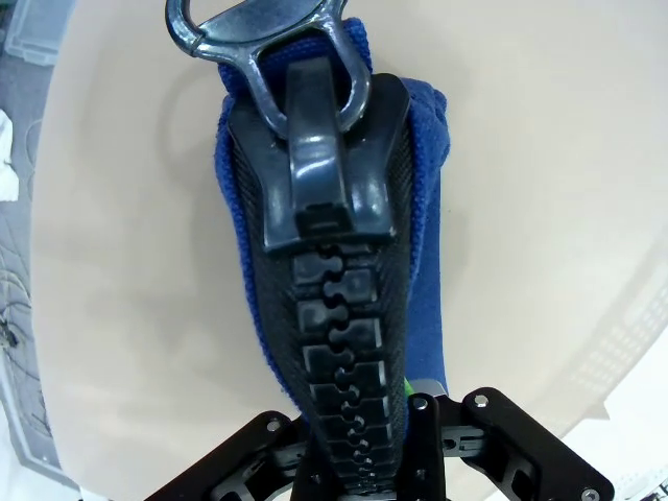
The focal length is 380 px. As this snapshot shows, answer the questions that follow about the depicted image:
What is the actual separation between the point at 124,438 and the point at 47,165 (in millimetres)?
201

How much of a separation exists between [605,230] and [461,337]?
0.103 meters

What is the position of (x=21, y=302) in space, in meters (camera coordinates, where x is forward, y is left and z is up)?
(1.096, 1.212, -0.176)

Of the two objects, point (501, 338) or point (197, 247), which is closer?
point (197, 247)

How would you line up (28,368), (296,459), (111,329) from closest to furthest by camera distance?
1. (296,459)
2. (111,329)
3. (28,368)

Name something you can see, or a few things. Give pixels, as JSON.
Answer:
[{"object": "pouch", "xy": [423, 271]}]

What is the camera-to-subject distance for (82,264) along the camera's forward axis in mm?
152

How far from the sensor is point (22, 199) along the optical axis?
3.033 ft

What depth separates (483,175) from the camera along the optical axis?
15.1cm

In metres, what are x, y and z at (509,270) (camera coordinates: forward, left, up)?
(0.178, -0.089, -0.007)

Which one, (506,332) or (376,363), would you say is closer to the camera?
(376,363)

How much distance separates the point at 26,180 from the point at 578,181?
1344 mm

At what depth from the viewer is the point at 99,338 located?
175mm

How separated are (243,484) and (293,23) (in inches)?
4.22

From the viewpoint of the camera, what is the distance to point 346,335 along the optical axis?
0.062 metres

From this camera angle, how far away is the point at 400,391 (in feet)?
0.241

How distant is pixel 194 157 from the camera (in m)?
0.135

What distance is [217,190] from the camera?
0.143 meters
